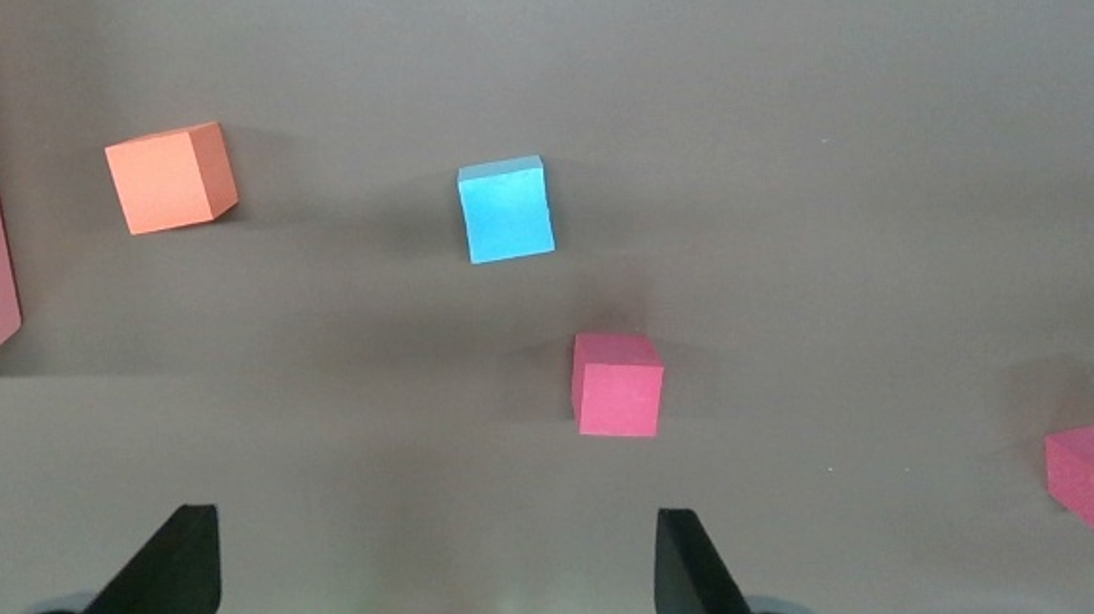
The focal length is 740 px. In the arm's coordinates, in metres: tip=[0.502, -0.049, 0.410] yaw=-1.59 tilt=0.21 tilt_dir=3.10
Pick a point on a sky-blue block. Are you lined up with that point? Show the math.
Sky-blue block: pixel (505, 203)
Going straight down, the gripper lands at: (473, 182)
Error right in the picture ≈ 0.021 m
Error up in the picture ≈ -0.016 m
Picture right, in the arm's axes = (cos(yaw), sin(yaw)) = (cos(-1.59), sin(-1.59)) = (-0.019, -1.000)
Picture up, in the arm's axes = (-sin(yaw), cos(yaw)) = (1.000, -0.019)
Move = error right · picture right + error up · picture up = 0.021 · (-0.019, -1.000) + (-0.016) · (1.000, -0.019) = (-0.016, -0.021) m
Target = tip + move = (0.502, -0.049) + (-0.016, -0.021) = (0.486, -0.070) m
Length of the move = √((-0.016)² + (-0.021)²) = 0.026 m
Lined up (within 0.02 m)? 0.026 ≥ 0.02, so no
